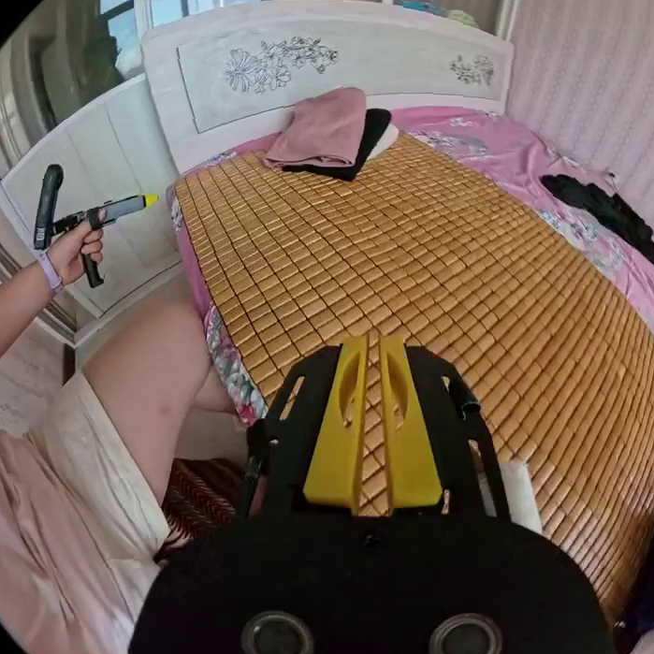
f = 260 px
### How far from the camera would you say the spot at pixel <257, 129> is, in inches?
I'd say 36.2 in.

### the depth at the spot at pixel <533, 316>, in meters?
It's 0.462 m away.

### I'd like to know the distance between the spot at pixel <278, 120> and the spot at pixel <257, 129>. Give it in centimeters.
Approximately 9.7 cm.

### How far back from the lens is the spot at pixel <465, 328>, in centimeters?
45.6 cm from the camera.

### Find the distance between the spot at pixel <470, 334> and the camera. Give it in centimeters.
45.0 cm.

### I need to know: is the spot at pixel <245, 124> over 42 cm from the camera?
yes

